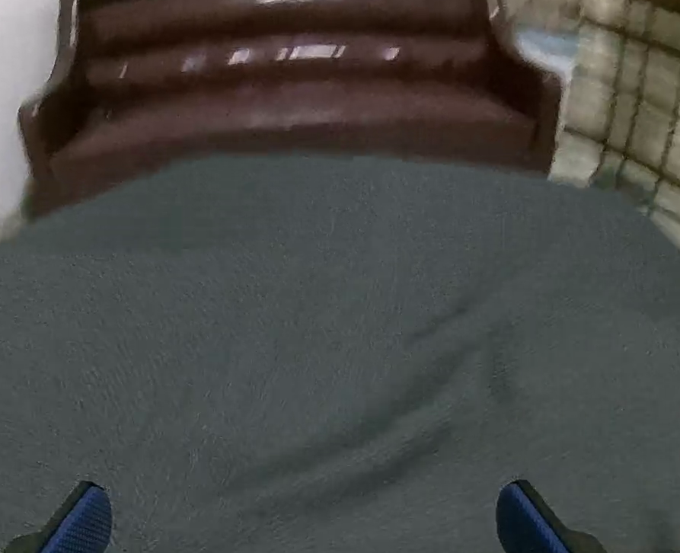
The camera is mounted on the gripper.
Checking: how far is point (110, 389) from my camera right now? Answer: 20.5 cm
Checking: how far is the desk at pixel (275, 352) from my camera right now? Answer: 22.7 cm
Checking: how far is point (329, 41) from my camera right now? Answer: 175.0 cm
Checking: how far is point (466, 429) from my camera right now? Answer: 18.7 cm
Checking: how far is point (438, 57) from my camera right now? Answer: 176.3 cm
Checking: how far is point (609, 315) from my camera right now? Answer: 24.9 cm
